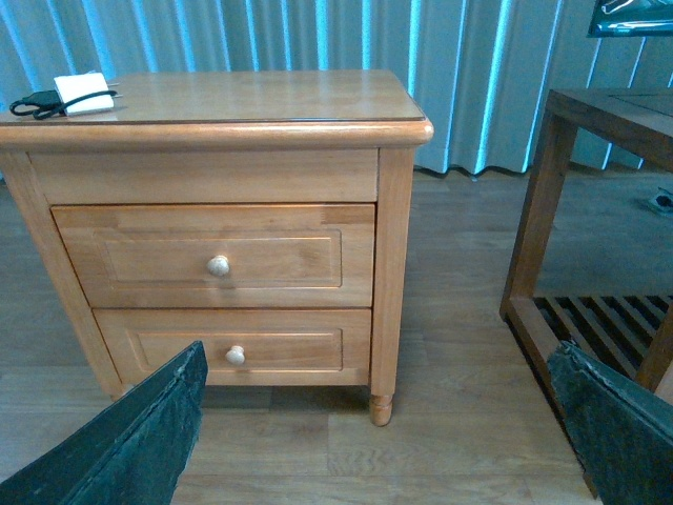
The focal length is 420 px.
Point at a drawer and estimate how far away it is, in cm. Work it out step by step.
Pixel: (292, 255)
Edges: (71, 257), (373, 255)
Span in pixels = √((373 - 71)² + (257 - 255)²) = 302 px
Real span ≈ 36.5 cm
Distance = focal length × real span / span in pixels = 420 × 36.5 / 302 = 50.8 cm
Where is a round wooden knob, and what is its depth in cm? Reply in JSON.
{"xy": [218, 265], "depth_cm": 48.8}
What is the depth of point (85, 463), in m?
0.064
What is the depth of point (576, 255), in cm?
111.4
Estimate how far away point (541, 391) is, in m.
0.732
